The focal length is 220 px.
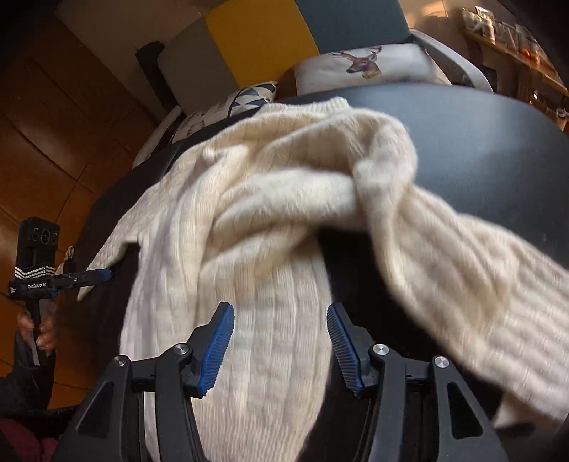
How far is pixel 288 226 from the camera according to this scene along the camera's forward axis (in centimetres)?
17.7

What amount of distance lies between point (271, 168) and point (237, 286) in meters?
0.14

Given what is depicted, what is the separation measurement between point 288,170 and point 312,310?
14.3 cm

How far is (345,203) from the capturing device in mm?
162

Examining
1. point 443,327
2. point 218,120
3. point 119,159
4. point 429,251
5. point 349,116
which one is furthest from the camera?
point 119,159

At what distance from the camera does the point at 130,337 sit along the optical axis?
0.636 ft

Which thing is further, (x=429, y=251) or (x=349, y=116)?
(x=349, y=116)

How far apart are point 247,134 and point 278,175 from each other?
0.10m

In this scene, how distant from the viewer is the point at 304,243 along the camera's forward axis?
0.19 meters

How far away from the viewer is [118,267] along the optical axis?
35.2 centimetres

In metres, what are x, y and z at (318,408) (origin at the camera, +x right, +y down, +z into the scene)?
(0.027, 0.111, 0.122)

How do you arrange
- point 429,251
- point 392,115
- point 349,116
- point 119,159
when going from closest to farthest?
point 429,251
point 349,116
point 392,115
point 119,159

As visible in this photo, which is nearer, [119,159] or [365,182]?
[365,182]

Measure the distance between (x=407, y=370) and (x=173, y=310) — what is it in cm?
18.8

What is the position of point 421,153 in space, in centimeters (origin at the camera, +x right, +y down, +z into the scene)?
(15.6, -10.6, 18.9)

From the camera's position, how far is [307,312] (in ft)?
0.52

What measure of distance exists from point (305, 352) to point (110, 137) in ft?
5.24

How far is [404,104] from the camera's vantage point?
229mm

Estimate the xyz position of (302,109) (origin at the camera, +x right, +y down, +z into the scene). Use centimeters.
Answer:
(3.1, -20.0, 26.9)

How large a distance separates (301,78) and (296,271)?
2.314 ft

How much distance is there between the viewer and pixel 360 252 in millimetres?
166

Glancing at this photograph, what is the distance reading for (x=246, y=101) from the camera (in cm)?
64.7

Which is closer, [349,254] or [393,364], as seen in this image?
[393,364]
